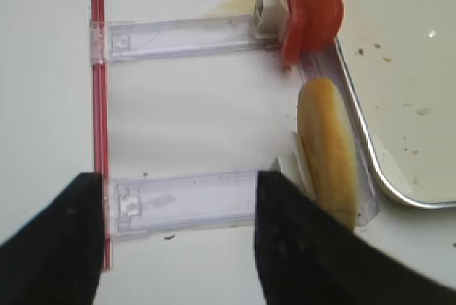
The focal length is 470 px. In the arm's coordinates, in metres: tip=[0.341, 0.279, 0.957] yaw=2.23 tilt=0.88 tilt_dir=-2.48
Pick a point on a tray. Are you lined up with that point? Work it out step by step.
Tray: pixel (396, 194)
Going straight down, the gripper lands at: (176, 297)
Error right in the picture ≈ 0.139 m
Error up in the picture ≈ 0.055 m
Picture right, in the arm's axes = (cos(yaw), sin(yaw)) = (cos(2.23), sin(2.23)) = (-0.612, 0.790)
Picture up, in the arm's axes = (-sin(yaw), cos(yaw)) = (-0.790, -0.612)
Move = error right · picture right + error up · picture up = 0.139 · (-0.612, 0.790) + 0.055 · (-0.790, -0.612) = (-0.129, 0.076) m
New position = tip + move = (0.341, 0.279) + (-0.129, 0.076) = (0.212, 0.355) m
Length of the move = √((-0.129)² + 0.076²) = 0.150 m
Lined up (within 0.02 m)? 0.150 ≥ 0.02, so no
